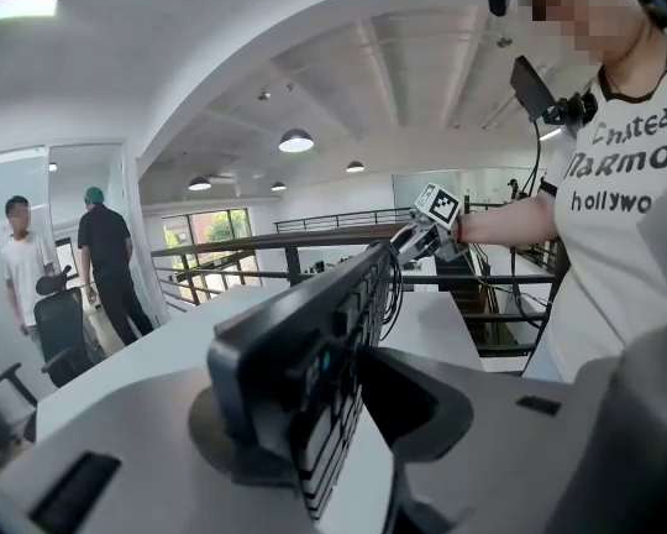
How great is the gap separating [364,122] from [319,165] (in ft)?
7.533

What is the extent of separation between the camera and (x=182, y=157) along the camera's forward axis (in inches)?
135.28

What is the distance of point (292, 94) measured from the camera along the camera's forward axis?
272.1cm

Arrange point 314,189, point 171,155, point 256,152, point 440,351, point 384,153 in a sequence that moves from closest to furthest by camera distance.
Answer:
point 440,351 → point 171,155 → point 256,152 → point 384,153 → point 314,189

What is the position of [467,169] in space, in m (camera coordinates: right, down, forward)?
(4.686, -3.321, 5.268)

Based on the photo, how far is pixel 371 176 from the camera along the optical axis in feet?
20.852

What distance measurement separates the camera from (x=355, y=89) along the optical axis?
294.4 cm

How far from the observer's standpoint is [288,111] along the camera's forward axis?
3.257m

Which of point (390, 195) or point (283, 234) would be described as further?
point (390, 195)

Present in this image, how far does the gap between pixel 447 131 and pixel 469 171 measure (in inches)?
69.51

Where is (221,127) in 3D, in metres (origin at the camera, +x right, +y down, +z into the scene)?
(-2.382, -2.968, 3.042)

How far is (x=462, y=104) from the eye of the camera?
3194mm

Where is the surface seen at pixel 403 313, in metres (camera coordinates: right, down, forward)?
(0.217, 0.145, 0.560)

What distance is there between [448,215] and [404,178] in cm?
722.6

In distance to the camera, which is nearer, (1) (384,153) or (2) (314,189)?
(1) (384,153)

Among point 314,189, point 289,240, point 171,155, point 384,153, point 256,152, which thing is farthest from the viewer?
point 314,189

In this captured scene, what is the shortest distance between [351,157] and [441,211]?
21.765ft

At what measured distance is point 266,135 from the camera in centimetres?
391.2

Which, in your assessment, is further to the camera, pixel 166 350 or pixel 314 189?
pixel 314 189

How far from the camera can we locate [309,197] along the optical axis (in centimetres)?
691.1

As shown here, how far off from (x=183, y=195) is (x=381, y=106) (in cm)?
575.1

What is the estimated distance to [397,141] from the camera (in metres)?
5.210

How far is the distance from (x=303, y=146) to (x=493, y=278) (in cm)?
289.5
